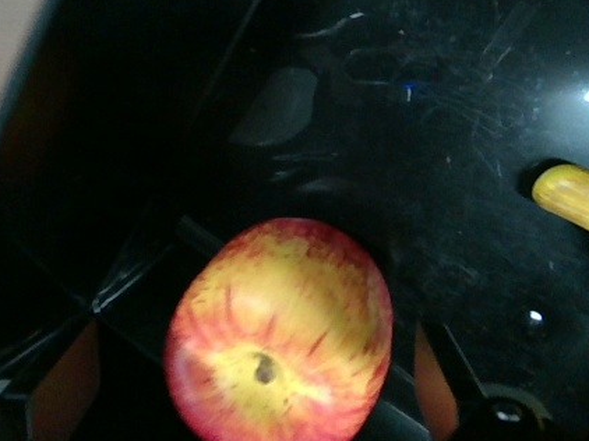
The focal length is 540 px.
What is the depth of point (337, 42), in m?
0.200
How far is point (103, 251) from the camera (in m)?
0.217
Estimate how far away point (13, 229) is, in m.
0.152
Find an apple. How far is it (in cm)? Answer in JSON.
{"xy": [278, 344], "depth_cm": 14.7}
